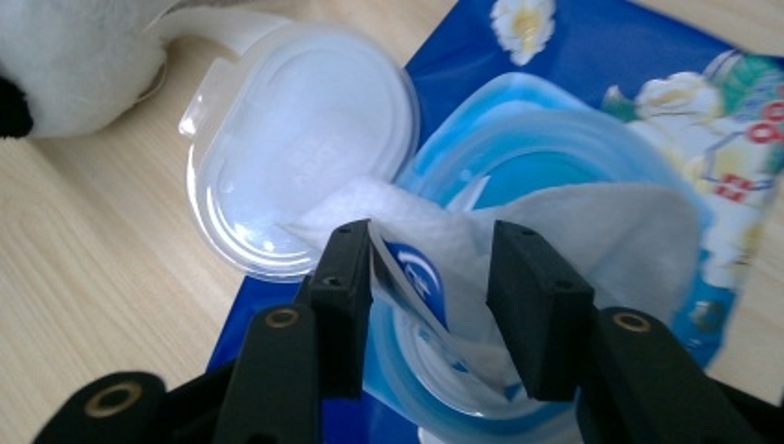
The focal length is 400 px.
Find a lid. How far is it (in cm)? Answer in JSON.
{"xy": [300, 119], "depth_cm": 13.5}
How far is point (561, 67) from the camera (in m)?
0.123
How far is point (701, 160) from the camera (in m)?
0.103
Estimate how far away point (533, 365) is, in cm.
7.5
